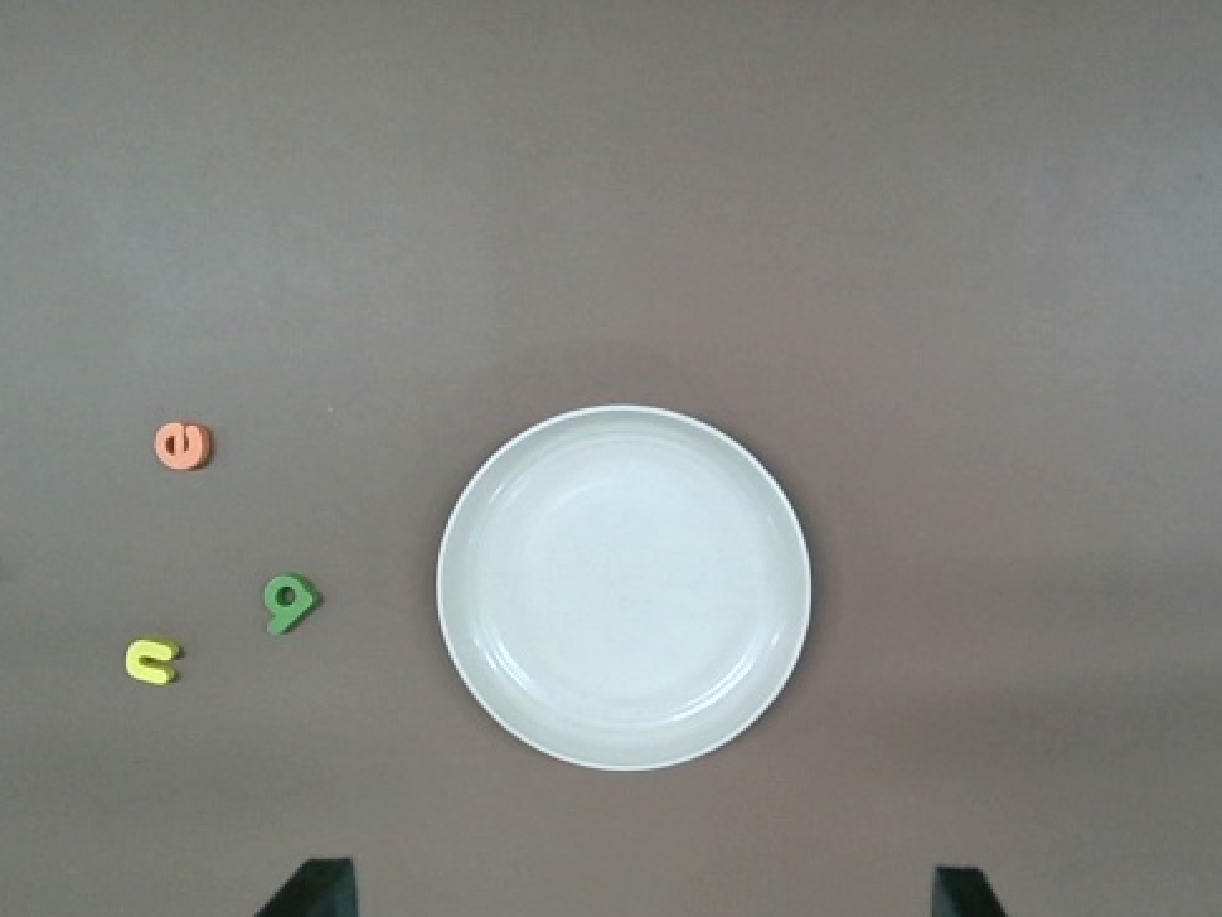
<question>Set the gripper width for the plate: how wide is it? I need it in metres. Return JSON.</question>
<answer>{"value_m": 0.197}</answer>
